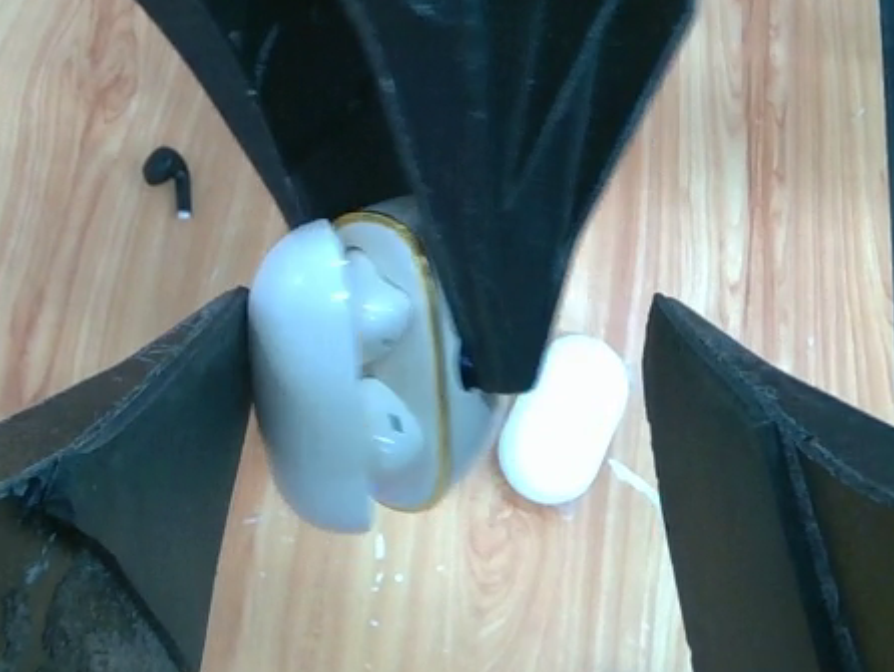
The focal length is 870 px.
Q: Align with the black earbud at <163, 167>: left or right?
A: left
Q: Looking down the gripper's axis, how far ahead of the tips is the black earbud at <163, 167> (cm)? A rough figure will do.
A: around 16 cm
